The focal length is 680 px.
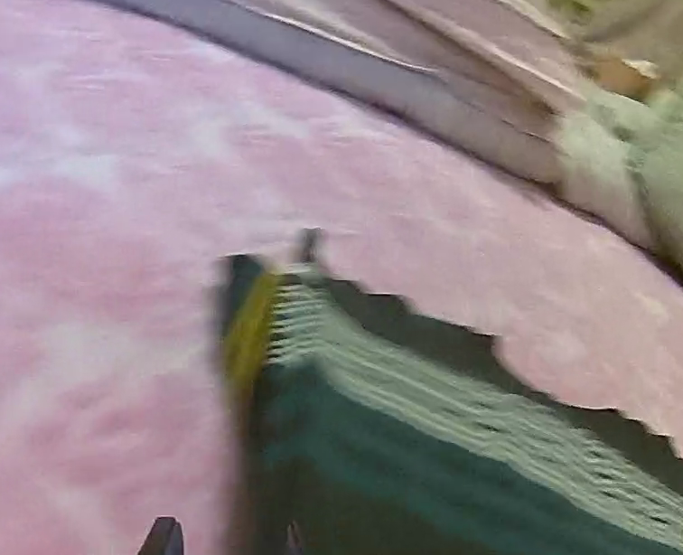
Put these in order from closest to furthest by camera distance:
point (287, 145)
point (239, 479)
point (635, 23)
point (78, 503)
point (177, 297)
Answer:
point (78, 503) → point (239, 479) → point (177, 297) → point (287, 145) → point (635, 23)

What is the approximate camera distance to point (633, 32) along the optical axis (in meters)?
1.889

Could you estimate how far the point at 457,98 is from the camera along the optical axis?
852 mm

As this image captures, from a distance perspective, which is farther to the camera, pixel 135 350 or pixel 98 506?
pixel 135 350

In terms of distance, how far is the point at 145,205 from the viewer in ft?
1.297

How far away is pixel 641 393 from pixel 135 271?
514 mm

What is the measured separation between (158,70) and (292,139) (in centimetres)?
13.8

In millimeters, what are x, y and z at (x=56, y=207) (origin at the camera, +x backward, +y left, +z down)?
(-345, 153, -42)

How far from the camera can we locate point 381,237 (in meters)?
0.549

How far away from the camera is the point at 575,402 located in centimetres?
51.9

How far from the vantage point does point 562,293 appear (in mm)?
702

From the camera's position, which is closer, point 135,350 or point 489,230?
point 135,350

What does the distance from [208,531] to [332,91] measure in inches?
25.83

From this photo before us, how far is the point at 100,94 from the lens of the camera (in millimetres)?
490

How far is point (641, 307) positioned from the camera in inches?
33.78

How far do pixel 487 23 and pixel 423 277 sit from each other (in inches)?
17.11

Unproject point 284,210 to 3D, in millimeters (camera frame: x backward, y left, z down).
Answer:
(-492, 41, -50)
